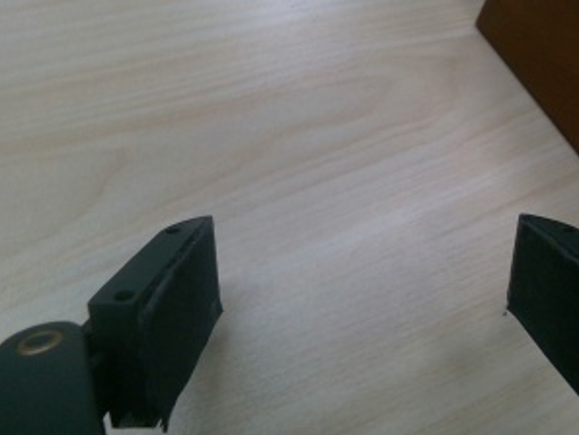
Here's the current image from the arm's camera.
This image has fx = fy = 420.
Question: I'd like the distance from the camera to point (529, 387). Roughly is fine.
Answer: 4 in

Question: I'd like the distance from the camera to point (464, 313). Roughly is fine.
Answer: 5 in

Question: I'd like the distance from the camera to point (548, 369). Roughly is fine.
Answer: 4 in

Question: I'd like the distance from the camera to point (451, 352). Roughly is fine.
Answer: 4 in

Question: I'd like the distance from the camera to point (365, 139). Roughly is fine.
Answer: 6 in

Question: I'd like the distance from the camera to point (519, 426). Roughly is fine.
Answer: 4 in

